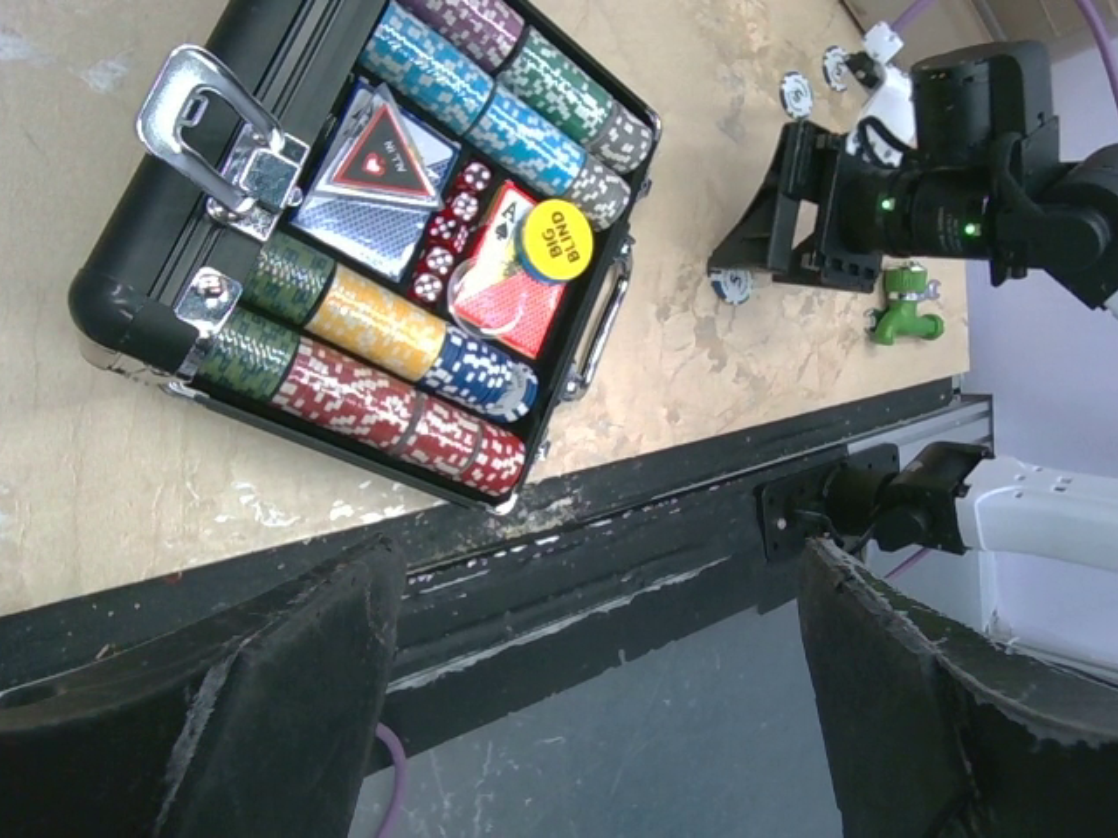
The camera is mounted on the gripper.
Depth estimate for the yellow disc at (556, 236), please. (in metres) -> 0.472 metres
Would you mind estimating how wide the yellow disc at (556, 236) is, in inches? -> 1.9 inches
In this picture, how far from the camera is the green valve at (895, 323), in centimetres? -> 73.6 centimetres
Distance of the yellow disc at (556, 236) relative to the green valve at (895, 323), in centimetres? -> 40.2 centimetres
